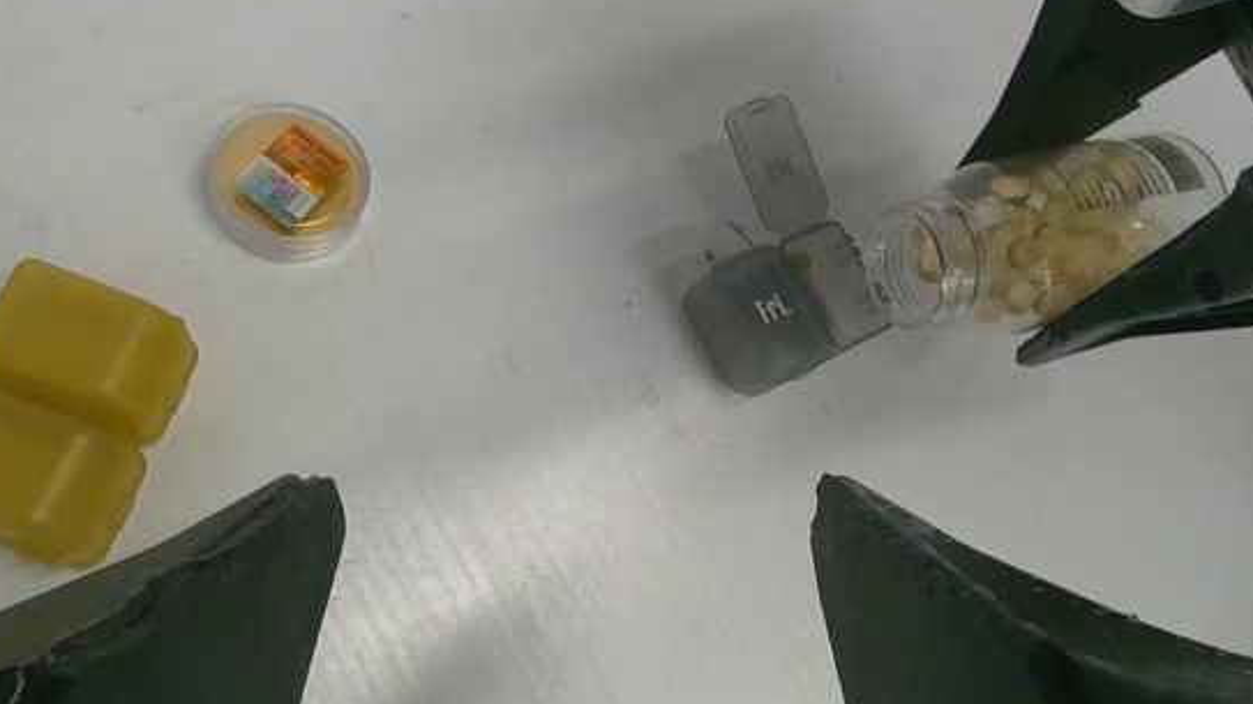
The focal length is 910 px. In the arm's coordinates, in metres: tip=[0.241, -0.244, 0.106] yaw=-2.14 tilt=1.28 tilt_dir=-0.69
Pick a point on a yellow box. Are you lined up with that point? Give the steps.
Yellow box: pixel (10, 472)
Spot straight below the gripper: (437, 578)
Offset right in the image ≈ -0.093 m
Offset up in the image ≈ 0.010 m
Image right, in the arm's axes = (cos(yaw), sin(yaw)) = (cos(-2.14), sin(-2.14)) = (-0.539, -0.842)
Image up, in the arm's axes = (-sin(yaw), cos(yaw)) = (0.842, -0.539)
Move = offset right × image right + offset up × image up = -0.093 × (-0.539, -0.842) + 0.010 × (0.842, -0.539) = (0.059, 0.073) m
Target = tip + move = (0.241, -0.244) + (0.059, 0.073) = (0.300, -0.171) m
Distance to move = √(0.059² + 0.073²) = 0.094 m
Lined up (within 0.02 m)? 0.094 ≥ 0.02, so no
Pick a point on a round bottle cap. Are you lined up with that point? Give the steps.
Round bottle cap: pixel (287, 171)
Spot straight below the gripper: (437, 578)
Offset right in the image ≈ -0.050 m
Offset up in the image ≈ 0.094 m
Image right, in the arm's axes = (cos(yaw), sin(yaw)) = (cos(-2.14), sin(-2.14)) = (-0.539, -0.842)
Image up, in the arm's axes = (-sin(yaw), cos(yaw)) = (0.842, -0.539)
Move = offset right × image right + offset up × image up = -0.050 × (-0.539, -0.842) + 0.094 × (0.842, -0.539) = (0.106, -0.009) m
Target = tip + move = (0.241, -0.244) + (0.106, -0.009) = (0.347, -0.253) m
Distance to move = √(0.106² + (-0.009)²) = 0.106 m
Lined up (within 0.02 m)? 0.106 ≥ 0.02, so no
